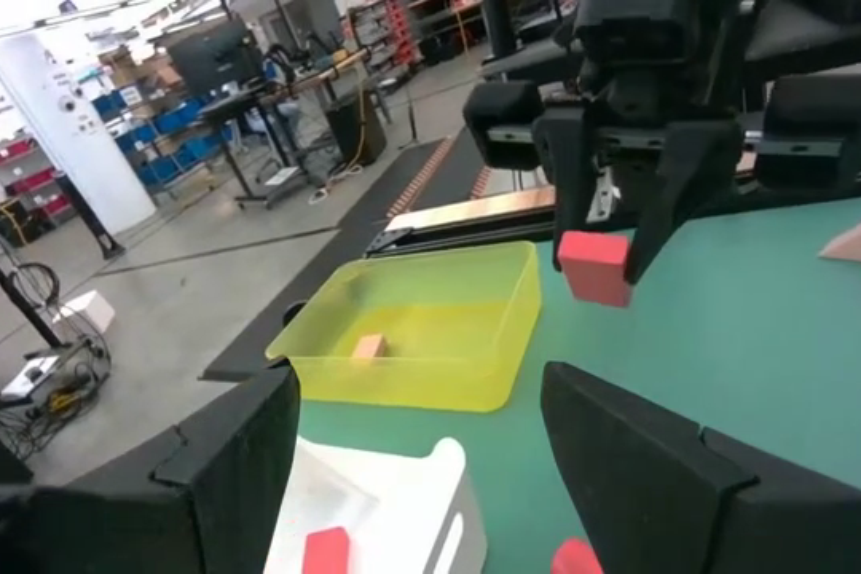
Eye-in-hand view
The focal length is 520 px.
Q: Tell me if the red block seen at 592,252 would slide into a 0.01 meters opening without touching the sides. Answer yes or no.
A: No
